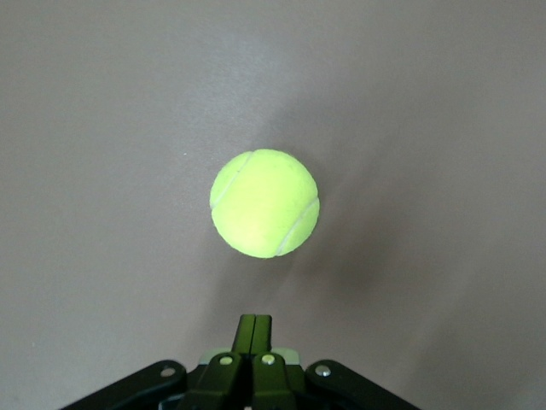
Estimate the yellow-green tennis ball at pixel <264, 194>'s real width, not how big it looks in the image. Somewhere near 6.3 cm.
